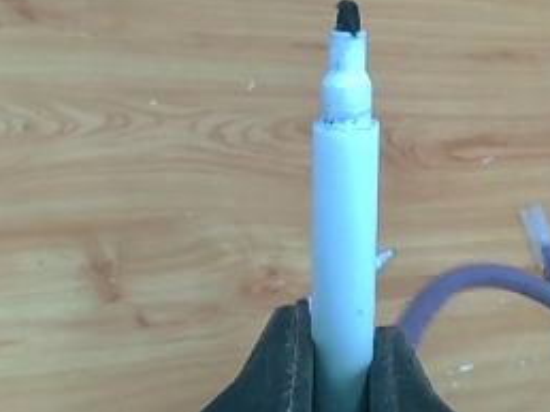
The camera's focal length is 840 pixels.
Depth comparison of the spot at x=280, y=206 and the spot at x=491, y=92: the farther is the spot at x=491, y=92.
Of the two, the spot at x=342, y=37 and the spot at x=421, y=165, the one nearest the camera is the spot at x=342, y=37.
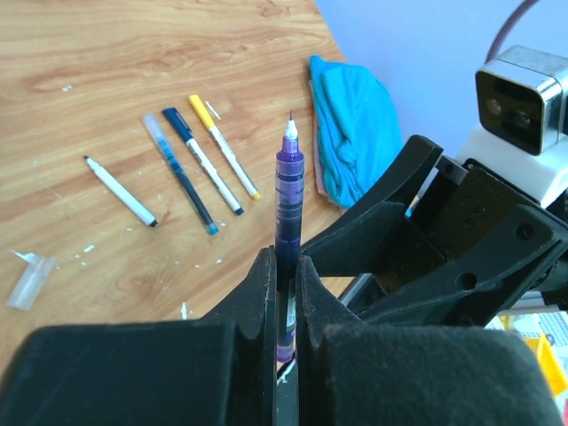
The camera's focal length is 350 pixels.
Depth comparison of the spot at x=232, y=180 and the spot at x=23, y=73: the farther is the spot at x=232, y=180.
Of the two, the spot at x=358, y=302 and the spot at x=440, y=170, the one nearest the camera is the spot at x=440, y=170.
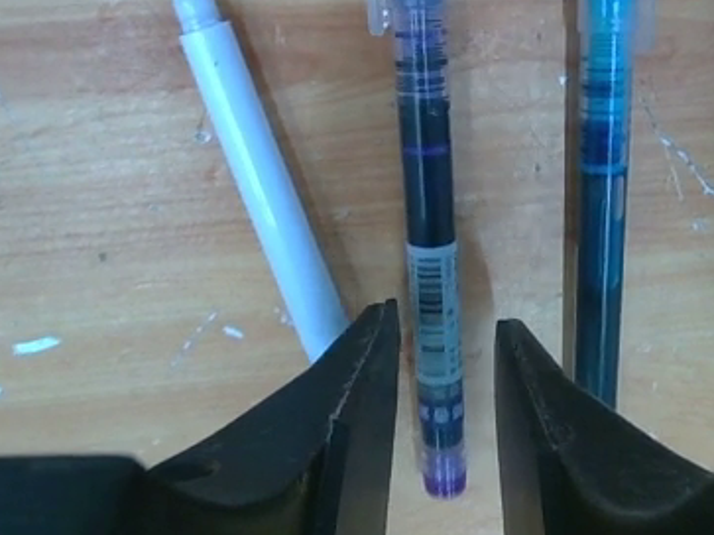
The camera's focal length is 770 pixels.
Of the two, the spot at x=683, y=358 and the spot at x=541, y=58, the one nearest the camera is the spot at x=541, y=58.
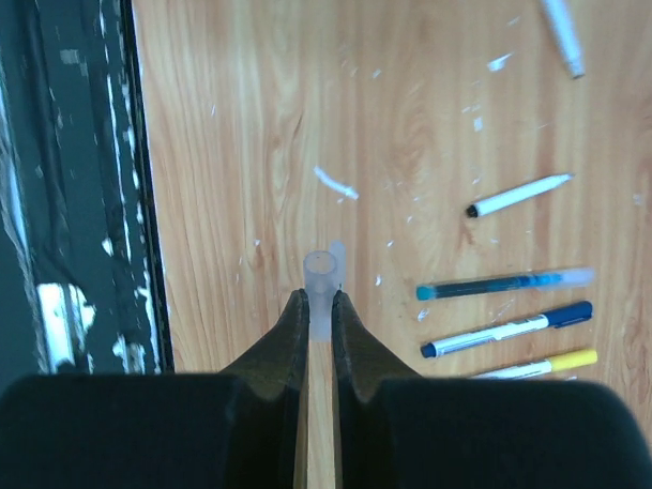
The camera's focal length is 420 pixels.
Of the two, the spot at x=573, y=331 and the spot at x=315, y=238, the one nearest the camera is the spot at x=315, y=238.
